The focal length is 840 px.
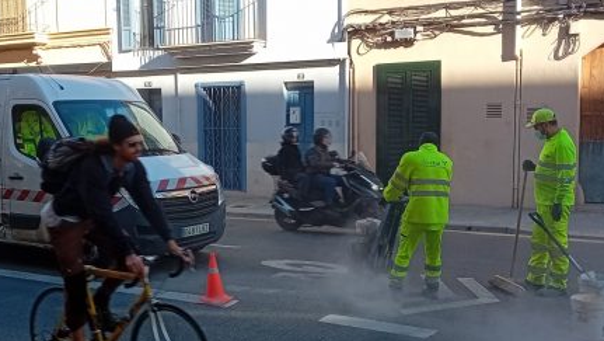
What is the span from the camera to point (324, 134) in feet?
41.8

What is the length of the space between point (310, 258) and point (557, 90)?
292 inches

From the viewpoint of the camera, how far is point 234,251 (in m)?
11.2

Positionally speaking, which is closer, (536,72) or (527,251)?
(527,251)

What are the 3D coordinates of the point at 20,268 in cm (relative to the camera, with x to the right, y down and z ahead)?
(-338, 118, 991)

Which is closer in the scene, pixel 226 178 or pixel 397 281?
pixel 397 281

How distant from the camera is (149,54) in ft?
69.3

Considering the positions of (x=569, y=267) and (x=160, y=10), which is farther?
(x=160, y=10)

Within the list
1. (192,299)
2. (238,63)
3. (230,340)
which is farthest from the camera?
(238,63)

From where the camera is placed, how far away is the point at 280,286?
889 centimetres

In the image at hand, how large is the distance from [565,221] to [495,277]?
0.96 meters

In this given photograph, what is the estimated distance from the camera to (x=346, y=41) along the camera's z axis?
709 inches

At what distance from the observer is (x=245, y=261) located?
1045cm

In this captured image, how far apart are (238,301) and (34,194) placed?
2.98 meters

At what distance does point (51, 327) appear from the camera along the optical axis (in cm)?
577

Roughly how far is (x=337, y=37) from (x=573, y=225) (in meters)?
6.76

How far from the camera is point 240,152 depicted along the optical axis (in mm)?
19765

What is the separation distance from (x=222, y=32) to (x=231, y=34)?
260mm

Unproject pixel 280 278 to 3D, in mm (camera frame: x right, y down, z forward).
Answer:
(-234, 1198, 9341)

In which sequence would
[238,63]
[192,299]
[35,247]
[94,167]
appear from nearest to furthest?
1. [94,167]
2. [192,299]
3. [35,247]
4. [238,63]

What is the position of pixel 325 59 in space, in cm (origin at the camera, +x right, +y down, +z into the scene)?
(50, -238, 1827)

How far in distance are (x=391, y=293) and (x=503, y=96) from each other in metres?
8.91

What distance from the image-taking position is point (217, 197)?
10060mm
